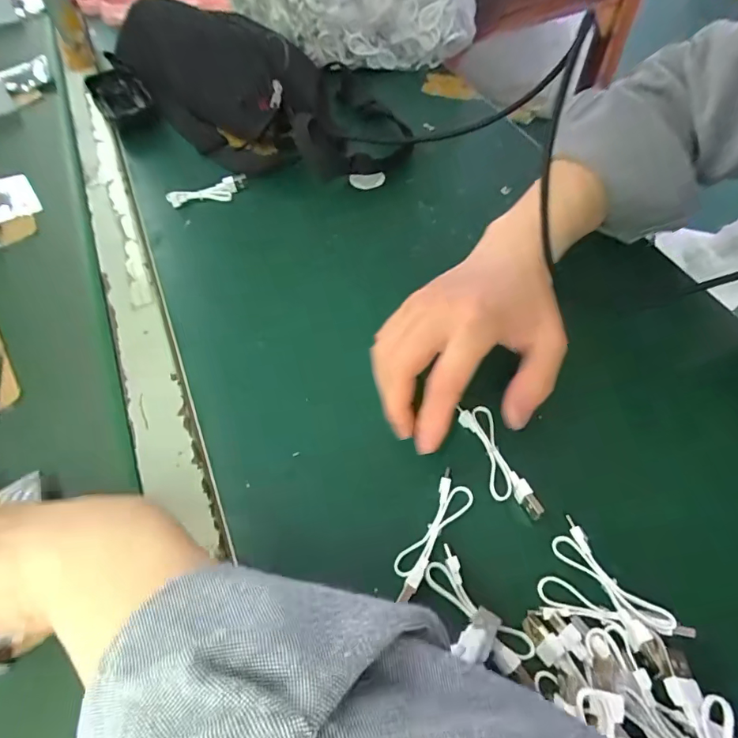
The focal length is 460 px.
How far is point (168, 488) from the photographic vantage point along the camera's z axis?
0.959ft

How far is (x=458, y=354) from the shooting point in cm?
25.7

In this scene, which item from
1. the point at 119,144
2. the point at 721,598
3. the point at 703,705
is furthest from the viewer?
the point at 119,144

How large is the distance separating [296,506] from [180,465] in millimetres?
82

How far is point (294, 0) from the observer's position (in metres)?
0.488

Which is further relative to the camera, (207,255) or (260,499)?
(207,255)

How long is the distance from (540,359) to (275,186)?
0.311 metres

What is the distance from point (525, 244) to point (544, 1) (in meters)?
0.869

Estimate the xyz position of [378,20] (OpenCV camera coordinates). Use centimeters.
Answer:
(1.0, -38.8, 51.5)

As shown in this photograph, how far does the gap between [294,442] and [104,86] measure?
19.88 inches

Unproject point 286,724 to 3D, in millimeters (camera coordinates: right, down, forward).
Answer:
(-17, 74, 96)

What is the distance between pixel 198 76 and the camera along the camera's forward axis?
53.2 cm

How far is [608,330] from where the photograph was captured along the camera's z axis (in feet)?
1.183

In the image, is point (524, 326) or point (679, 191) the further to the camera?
point (679, 191)

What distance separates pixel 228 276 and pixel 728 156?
379mm

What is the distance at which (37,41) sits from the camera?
0.596 meters

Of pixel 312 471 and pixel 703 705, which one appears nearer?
pixel 703 705

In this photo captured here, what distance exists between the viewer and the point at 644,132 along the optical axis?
13.29 inches

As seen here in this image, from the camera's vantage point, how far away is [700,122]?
0.322 meters

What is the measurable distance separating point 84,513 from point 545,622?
226 millimetres

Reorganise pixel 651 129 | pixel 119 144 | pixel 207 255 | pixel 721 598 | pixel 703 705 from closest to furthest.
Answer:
pixel 703 705 → pixel 721 598 → pixel 651 129 → pixel 207 255 → pixel 119 144

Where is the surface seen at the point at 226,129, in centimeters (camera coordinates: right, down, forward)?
(-15.0, -25.1, 48.5)

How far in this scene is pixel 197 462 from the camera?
301 mm
